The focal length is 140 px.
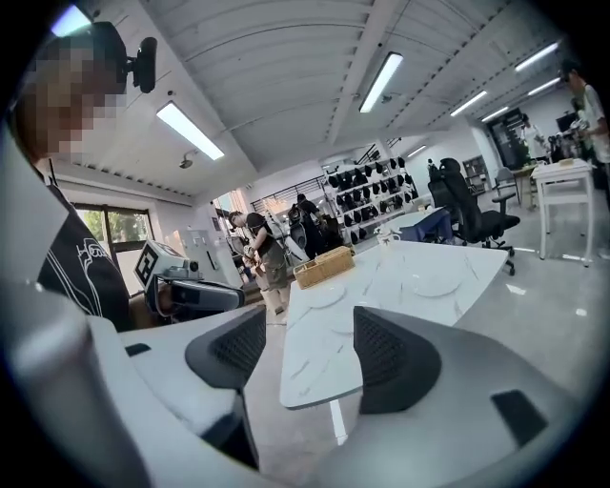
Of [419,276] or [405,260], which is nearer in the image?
[419,276]

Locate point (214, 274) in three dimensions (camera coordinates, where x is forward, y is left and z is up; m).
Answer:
(2.626, 1.917, -0.737)

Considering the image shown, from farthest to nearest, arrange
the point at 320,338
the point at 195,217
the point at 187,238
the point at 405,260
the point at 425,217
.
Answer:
the point at 195,217 > the point at 187,238 > the point at 425,217 > the point at 405,260 > the point at 320,338

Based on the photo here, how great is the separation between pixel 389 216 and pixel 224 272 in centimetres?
395.5

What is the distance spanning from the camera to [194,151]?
5.867 feet

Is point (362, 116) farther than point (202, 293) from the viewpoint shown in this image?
Yes

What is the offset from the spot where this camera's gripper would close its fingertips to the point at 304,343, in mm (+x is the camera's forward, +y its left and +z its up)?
(223, 2, -224)

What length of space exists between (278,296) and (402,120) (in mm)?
5063

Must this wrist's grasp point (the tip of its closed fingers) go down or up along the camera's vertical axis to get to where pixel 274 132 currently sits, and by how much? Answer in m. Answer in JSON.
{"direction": "up", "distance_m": 2.064}

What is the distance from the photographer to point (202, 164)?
2217 millimetres

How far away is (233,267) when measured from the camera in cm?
339.4

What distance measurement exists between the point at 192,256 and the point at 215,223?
222.2 cm

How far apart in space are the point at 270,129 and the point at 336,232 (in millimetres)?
2541

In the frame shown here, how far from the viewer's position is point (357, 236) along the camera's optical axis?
291.7cm

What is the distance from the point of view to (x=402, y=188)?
9.841ft

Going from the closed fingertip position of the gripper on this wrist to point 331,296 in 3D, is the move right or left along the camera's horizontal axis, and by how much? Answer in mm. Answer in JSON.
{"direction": "right", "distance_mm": 95}

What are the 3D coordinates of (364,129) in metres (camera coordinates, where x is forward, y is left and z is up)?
(3.123, -1.501, 2.893)

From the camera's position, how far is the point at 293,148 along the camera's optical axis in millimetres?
3108

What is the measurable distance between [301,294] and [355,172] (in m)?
2.96

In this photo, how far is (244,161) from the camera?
2.56 m

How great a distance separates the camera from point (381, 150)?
347.2cm

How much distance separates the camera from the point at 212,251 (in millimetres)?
2831

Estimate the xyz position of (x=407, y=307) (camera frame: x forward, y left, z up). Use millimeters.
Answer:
(304, -255, -177)

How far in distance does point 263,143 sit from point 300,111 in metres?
0.97

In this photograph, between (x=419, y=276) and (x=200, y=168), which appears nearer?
(x=419, y=276)

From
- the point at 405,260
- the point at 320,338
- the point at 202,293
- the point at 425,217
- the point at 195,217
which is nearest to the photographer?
the point at 202,293

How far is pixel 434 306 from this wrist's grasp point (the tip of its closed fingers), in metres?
0.36
